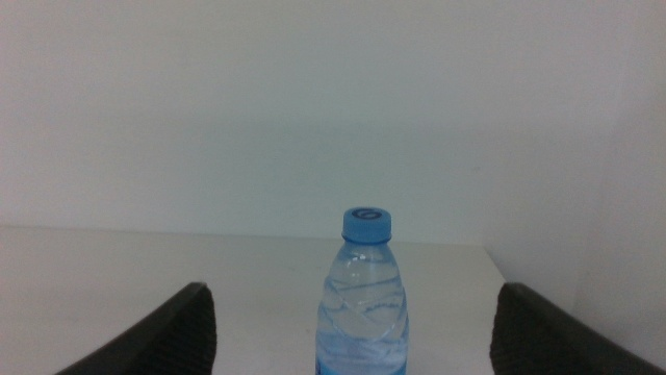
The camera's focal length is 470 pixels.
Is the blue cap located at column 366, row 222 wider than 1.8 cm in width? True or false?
true
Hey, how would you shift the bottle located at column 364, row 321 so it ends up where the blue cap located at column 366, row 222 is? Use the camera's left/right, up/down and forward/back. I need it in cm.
right: 0.2 cm; up: 6.2 cm; forward: 0.2 cm
